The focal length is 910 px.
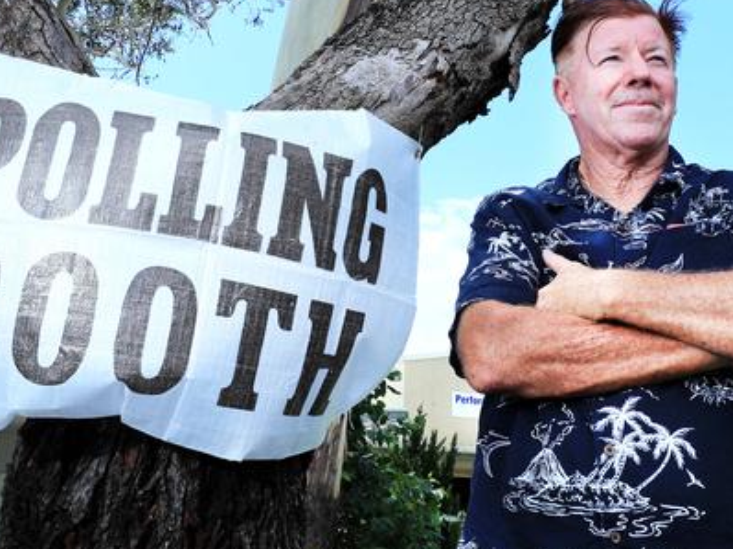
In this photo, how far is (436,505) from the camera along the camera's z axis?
21.3 feet

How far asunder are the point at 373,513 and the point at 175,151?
385 centimetres

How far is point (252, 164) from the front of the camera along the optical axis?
6.64 ft

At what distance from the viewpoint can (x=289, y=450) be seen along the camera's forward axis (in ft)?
6.63

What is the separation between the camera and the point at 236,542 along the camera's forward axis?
1944 mm

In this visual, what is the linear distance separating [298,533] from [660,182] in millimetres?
1100

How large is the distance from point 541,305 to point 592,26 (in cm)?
71

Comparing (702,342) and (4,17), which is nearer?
(702,342)

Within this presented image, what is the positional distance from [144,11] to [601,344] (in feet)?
31.5

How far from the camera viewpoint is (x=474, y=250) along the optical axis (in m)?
1.81

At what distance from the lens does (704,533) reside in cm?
138

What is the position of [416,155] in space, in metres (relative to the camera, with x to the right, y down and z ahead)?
(0.13, -0.31, 2.37)

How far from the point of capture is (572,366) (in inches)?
60.7

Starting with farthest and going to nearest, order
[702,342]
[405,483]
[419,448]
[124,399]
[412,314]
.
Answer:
[419,448]
[405,483]
[412,314]
[124,399]
[702,342]

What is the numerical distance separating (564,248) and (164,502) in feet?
3.15

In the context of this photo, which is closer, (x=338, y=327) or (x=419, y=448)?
(x=338, y=327)

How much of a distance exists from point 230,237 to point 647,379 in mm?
914

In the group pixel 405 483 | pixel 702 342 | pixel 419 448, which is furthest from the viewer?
pixel 419 448

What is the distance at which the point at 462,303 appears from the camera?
175 cm

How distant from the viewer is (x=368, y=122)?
7.21ft

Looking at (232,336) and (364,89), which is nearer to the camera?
(232,336)

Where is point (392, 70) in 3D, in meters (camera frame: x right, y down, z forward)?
(0.07, -0.54, 2.39)

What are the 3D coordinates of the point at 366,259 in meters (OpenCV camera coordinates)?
(0.00, -0.03, 2.13)
